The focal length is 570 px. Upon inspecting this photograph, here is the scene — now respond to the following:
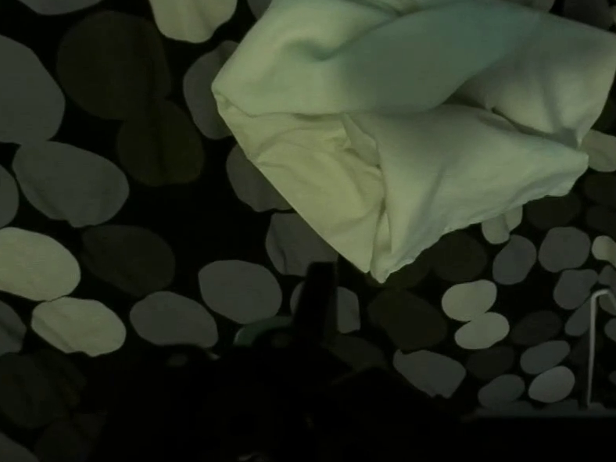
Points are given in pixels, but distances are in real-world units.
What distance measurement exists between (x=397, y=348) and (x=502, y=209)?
0.22m

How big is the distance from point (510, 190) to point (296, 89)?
17.4 centimetres

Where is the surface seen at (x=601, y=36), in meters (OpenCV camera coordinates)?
(0.210, -0.140, 0.386)

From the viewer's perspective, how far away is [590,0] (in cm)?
39.5

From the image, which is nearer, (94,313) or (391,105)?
(391,105)

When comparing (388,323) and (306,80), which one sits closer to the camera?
(306,80)

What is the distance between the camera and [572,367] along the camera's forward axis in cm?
58.3

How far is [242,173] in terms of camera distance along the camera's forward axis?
490 mm

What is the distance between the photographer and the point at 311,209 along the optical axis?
47.4 centimetres

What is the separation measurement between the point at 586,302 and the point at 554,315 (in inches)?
1.32

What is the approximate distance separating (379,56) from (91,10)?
0.21 metres

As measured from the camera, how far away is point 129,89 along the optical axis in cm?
46.3

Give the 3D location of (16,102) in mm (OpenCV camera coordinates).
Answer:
(-227, -102, 483)

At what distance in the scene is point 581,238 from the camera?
496mm

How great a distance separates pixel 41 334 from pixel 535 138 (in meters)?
0.52

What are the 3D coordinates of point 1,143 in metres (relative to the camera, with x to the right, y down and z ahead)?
(-0.249, -0.072, 0.507)

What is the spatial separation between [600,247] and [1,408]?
0.66 meters

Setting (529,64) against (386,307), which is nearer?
(529,64)

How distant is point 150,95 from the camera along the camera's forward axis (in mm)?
463

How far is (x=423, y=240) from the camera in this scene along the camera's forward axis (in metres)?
0.44

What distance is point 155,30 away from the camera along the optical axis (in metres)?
0.44
